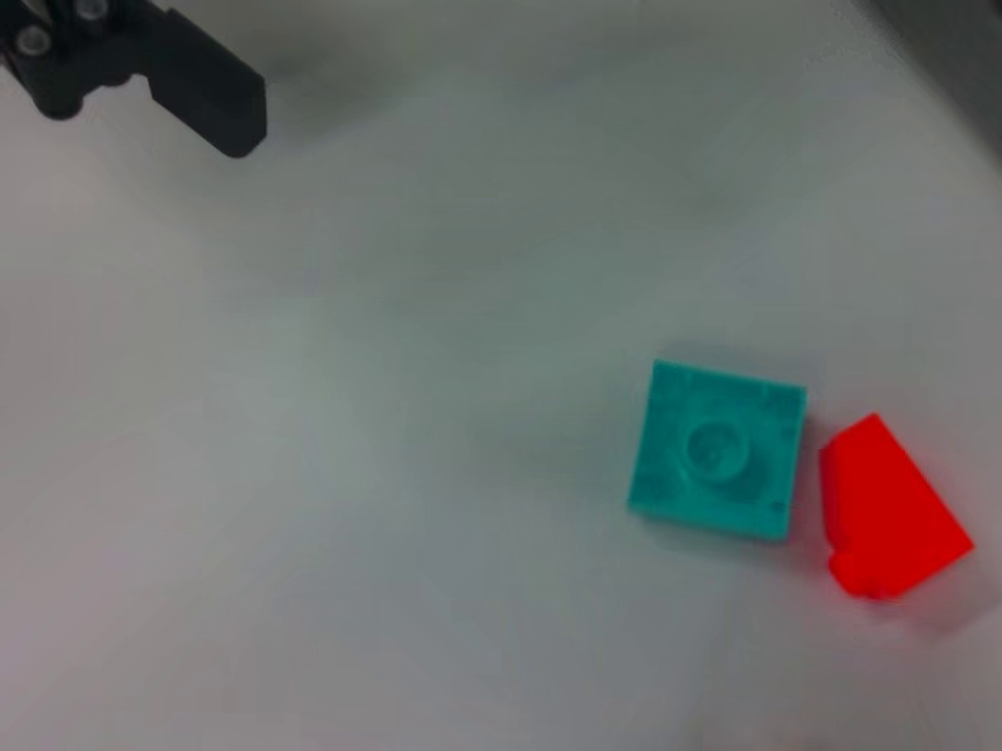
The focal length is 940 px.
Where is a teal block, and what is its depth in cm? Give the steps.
Location: (719, 448)
Edge pixels: (640, 436), (796, 465)
Apparent span = sqrt((796 - 640)^2 + (465 - 436)^2) = 159 px
Real span: about 3.3 cm
Distance = focal length * real span / apparent span = 940 * 3.3 / 159 = 19.5 cm
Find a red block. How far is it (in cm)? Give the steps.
Location: (891, 507)
Edge pixels: (827, 445), (920, 584)
Apparent span = sqrt((920 - 827)^2 + (584 - 445)^2) = 167 px
Real span: about 3.2 cm
Distance = focal length * real span / apparent span = 940 * 3.2 / 167 = 18.0 cm
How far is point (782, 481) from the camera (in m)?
0.20
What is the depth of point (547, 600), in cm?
20.2
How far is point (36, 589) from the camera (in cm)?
21.0
